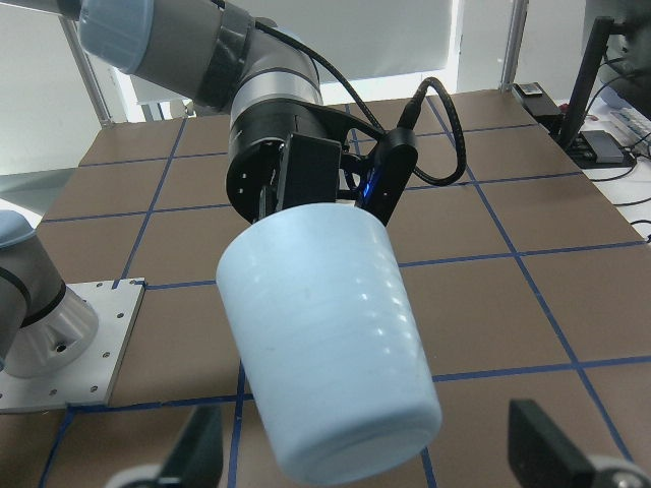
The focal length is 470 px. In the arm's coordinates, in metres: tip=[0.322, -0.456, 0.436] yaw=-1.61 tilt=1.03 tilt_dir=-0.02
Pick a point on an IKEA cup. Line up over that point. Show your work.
IKEA cup: pixel (327, 345)
Going straight down, the gripper lands at: (362, 414)
Offset right in the image: about -0.011 m
Offset up in the image: about 0.023 m
Image right, in the arm's axes = (cos(yaw), sin(yaw)) = (cos(-1.61), sin(-1.61)) = (-0.039, -0.999)
Image up, in the arm's axes = (-sin(yaw), cos(yaw)) = (0.999, -0.039)
Move = offset right * image right + offset up * image up = -0.011 * (-0.039, -0.999) + 0.023 * (0.999, -0.039) = (0.023, 0.010) m
New position = tip + move = (0.322, -0.456) + (0.023, 0.010) = (0.345, -0.446) m
Distance to move = sqrt(0.023^2 + 0.010^2) = 0.025 m
Lined up before moving (within 0.02 m)? 0.025 >= 0.02, so no
